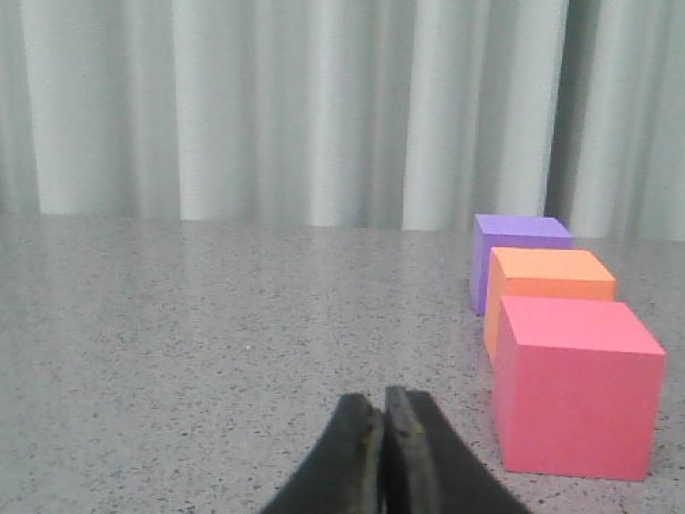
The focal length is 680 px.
Towing the pinkish-red cube near (581, 368) and the purple cube near (494, 229) away from the lens together, is the purple cube near (494, 229) the trailing one?
A) no B) yes
Answer: A
To group a napkin with the purple cube near (494, 229), which side of the photo, right or left, should it be placed on?
A) right B) left
Answer: A
If a photographer sorted just the pinkish-red cube near (581, 368) and the purple cube near (494, 229) into near and far layers, would the purple cube near (494, 229) go in the background or the foreground?
A) the background B) the foreground
Answer: A
Suppose the image is mirrored across its vertical midline. Is the orange cube near (525, 271) then right or left of centre?
A) left B) right
Answer: A
